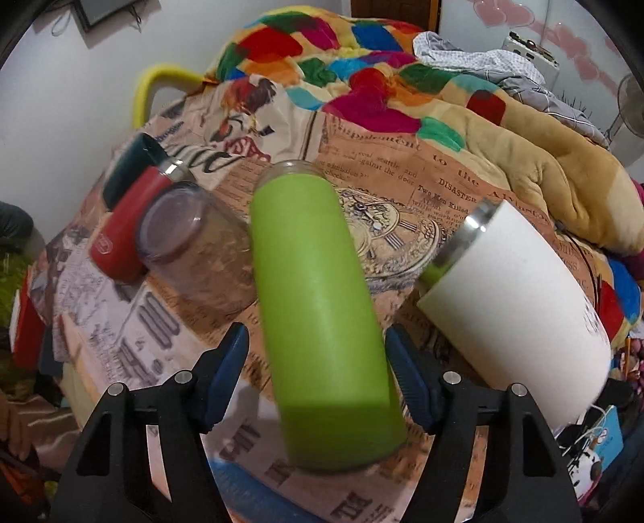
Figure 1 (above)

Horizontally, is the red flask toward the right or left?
left
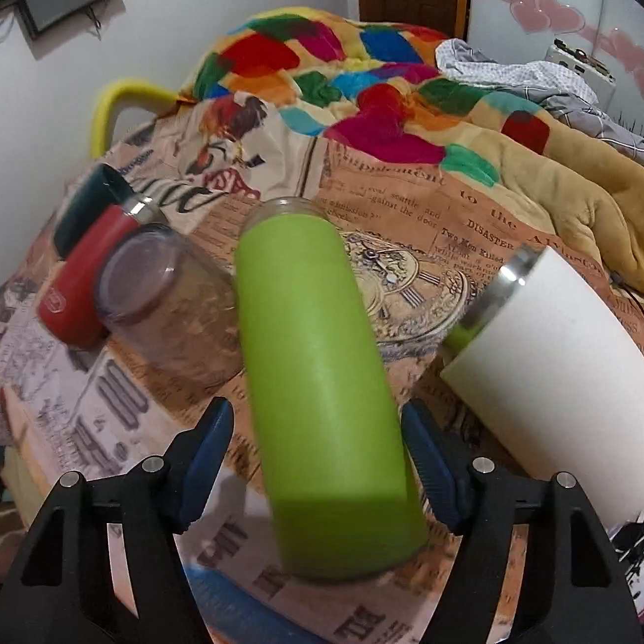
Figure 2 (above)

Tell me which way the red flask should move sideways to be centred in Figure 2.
right
